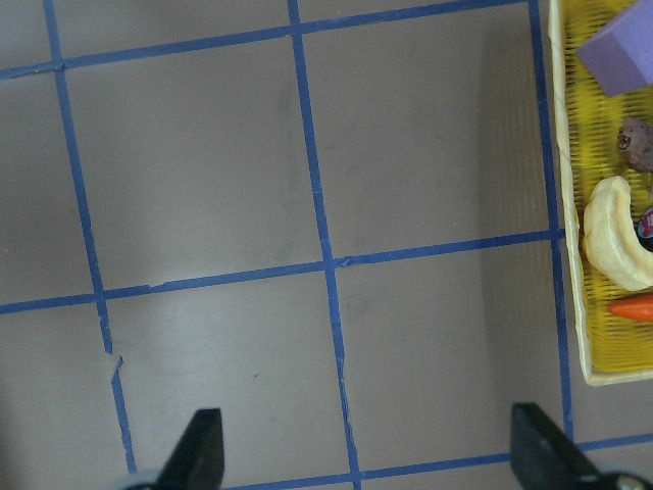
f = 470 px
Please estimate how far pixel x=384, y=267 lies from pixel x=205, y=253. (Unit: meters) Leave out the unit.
0.186

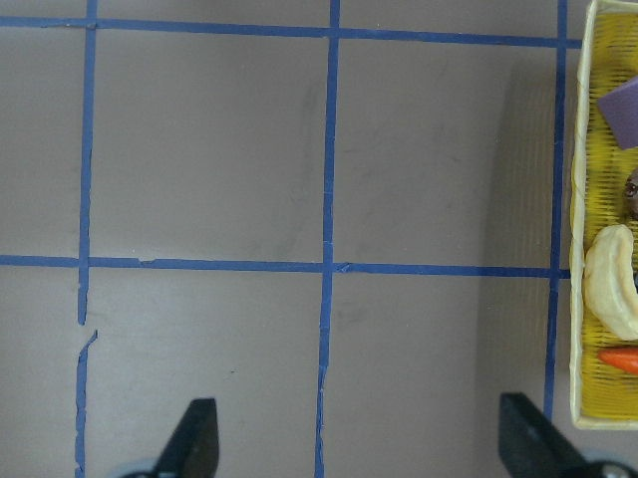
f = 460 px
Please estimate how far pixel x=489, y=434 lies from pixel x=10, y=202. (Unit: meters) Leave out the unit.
0.541

